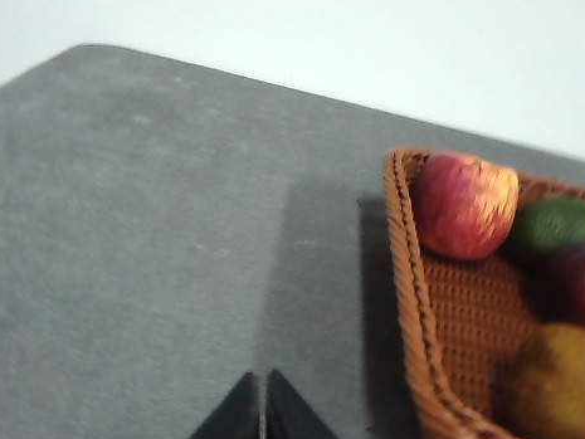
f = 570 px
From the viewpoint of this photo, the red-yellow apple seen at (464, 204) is 37.9 centimeters away.
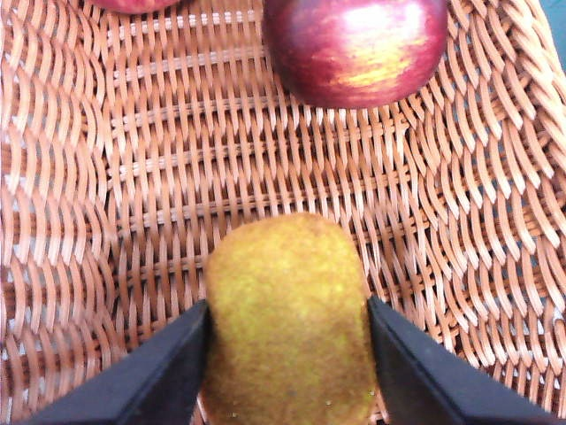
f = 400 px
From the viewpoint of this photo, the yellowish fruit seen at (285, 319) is 10.7 centimeters away.
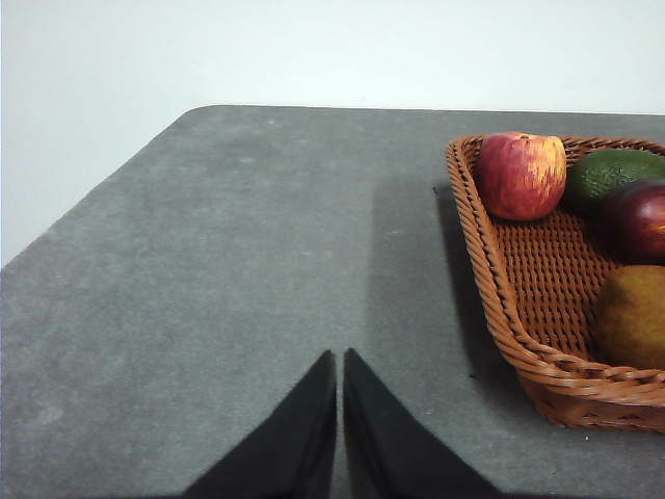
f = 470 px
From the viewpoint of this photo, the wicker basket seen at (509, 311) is 22.5 centimeters away.
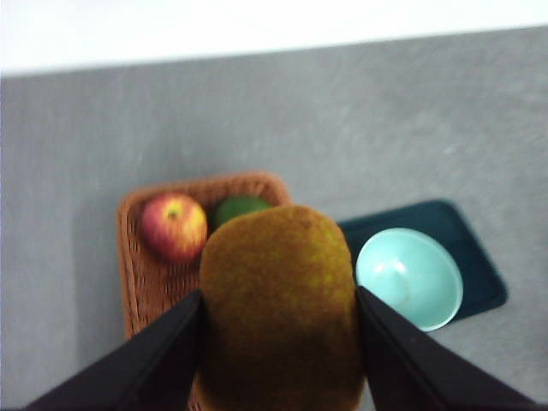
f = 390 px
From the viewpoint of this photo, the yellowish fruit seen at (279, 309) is 10.2 centimeters away.
